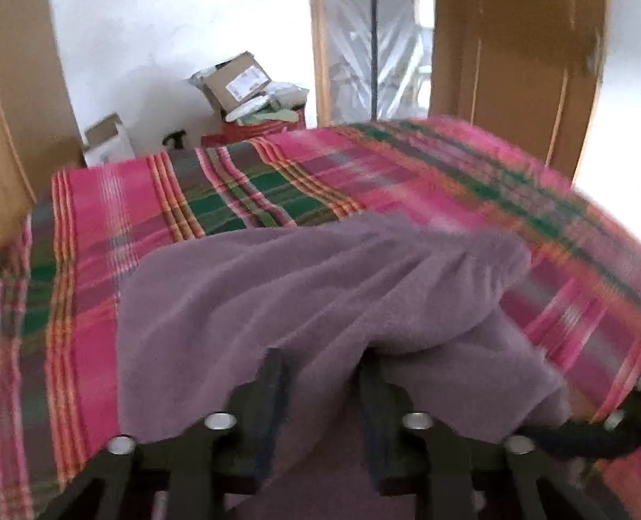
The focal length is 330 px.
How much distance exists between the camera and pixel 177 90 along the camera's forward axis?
1048mm

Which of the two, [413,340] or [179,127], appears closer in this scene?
[413,340]

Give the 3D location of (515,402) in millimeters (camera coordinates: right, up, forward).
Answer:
(82, -59, 113)

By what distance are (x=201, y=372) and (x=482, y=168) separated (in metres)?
0.400

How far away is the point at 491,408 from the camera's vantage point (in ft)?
0.368

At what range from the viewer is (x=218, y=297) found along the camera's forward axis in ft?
0.564

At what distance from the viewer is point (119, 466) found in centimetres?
5.4

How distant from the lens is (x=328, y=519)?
9.8cm

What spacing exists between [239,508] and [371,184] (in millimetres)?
324

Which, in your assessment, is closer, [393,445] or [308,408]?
[393,445]

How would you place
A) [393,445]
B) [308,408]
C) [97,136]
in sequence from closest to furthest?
1. [393,445]
2. [308,408]
3. [97,136]

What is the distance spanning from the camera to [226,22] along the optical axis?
3.137ft

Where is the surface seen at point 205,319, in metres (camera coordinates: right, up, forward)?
(-0.059, -0.031, 0.163)

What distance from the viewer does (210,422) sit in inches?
2.90

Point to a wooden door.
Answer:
[514, 9]

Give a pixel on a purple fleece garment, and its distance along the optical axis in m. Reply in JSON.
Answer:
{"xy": [314, 278], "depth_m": 0.160}

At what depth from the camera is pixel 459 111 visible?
61.91 inches

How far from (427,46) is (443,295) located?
79.28 inches

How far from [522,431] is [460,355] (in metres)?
0.048
